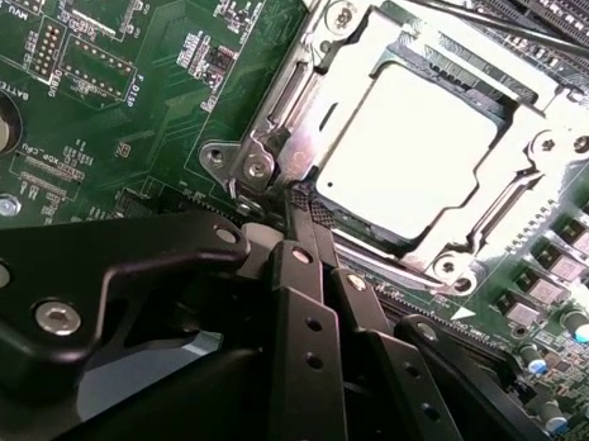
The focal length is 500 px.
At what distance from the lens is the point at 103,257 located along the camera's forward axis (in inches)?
3.39

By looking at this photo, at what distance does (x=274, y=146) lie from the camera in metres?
0.15

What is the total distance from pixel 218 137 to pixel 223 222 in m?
0.04

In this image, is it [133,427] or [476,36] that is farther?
[476,36]

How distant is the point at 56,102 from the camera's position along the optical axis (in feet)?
0.47

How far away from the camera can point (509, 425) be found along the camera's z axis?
97mm

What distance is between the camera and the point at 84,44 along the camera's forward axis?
0.14 meters

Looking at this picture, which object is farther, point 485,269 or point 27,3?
point 485,269

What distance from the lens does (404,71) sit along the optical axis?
13.7 centimetres

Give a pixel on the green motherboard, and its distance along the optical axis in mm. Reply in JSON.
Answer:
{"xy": [48, 61], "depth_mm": 139}

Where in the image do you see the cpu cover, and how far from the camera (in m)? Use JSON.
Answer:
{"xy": [547, 148], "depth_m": 0.151}

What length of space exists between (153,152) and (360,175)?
0.204 feet

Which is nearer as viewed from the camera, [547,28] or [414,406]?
[414,406]

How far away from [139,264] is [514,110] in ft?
0.36

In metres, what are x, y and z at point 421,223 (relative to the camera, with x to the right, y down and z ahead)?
(0.039, 0.001, 0.157)

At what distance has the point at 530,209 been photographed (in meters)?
0.16

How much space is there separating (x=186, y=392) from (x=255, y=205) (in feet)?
0.28

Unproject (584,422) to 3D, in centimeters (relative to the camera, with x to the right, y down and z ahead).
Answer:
(11.8, 8.2, 20.6)

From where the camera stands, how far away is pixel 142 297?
94 millimetres
